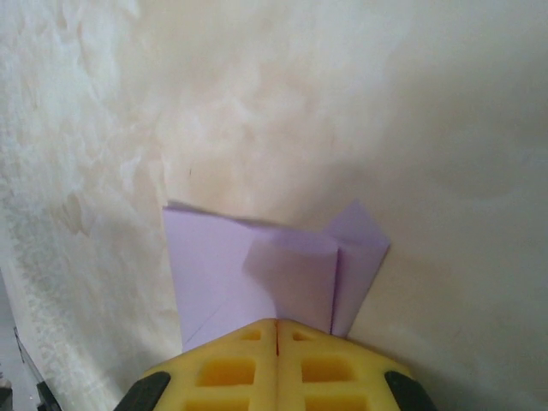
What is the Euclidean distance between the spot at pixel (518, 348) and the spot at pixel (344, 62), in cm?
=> about 5.8 centimeters
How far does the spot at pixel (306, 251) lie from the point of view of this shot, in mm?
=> about 79 millimeters
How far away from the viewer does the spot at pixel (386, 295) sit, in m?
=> about 0.069 meters
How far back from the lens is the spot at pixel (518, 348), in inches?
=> about 2.1 inches
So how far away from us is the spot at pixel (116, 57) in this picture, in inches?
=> about 5.0 inches
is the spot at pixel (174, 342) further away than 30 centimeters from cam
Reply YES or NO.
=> NO
